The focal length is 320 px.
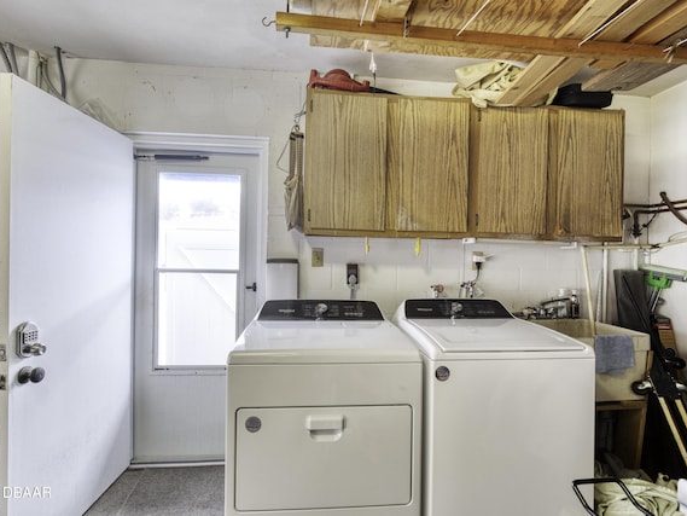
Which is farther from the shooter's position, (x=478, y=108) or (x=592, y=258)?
(x=592, y=258)

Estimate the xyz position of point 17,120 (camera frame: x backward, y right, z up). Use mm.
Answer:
(-1261, -1293, 545)

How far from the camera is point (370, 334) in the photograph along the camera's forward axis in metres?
1.42

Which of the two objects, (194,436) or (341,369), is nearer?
(341,369)

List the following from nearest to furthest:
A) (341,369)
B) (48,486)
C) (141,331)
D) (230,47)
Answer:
1. (341,369)
2. (48,486)
3. (230,47)
4. (141,331)

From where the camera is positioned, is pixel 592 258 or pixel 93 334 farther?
pixel 592 258

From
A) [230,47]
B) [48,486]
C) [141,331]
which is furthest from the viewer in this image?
[141,331]

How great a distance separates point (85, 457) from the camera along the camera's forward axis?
164cm

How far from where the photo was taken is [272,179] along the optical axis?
2.01 metres

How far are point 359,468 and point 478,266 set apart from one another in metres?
1.45

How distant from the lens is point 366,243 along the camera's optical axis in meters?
1.99

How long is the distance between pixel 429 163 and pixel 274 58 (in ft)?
3.58

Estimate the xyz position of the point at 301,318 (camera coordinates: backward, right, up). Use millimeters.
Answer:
(-1690, -224, -318)

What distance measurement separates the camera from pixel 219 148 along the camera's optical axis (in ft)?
6.84

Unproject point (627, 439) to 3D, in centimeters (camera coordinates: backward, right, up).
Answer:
(-191, 167, -107)

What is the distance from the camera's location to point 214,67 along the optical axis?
1.98 m

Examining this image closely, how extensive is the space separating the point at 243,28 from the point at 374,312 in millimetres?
1619

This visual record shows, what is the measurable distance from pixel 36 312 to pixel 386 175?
174 centimetres

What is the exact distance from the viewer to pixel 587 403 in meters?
1.26

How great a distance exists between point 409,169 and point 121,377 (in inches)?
82.7

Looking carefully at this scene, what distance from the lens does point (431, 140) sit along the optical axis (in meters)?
1.78

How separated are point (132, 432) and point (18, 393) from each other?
97 cm

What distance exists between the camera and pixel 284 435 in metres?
1.14
